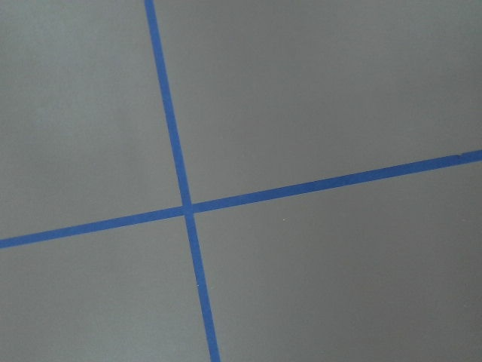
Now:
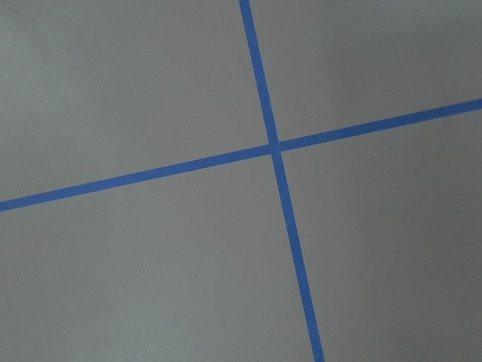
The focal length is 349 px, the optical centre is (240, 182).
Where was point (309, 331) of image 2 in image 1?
out of view
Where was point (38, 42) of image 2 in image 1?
out of view
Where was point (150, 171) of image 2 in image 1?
[74, 227]
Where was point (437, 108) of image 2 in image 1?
[347, 175]
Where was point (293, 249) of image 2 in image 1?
[203, 309]
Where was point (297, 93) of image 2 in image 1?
[209, 158]
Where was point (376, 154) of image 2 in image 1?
[284, 219]
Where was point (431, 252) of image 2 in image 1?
[339, 320]
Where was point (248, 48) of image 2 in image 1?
[165, 114]
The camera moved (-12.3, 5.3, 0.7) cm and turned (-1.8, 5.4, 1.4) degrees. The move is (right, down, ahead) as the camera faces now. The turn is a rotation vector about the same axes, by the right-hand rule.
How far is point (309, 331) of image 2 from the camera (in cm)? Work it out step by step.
Match in image 1: out of view, so can't triangulate
Depth by eye ≈ 35.6 cm
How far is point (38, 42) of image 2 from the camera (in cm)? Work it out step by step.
Match in image 1: out of view, so can't triangulate
Depth by eye ≈ 35.9 cm
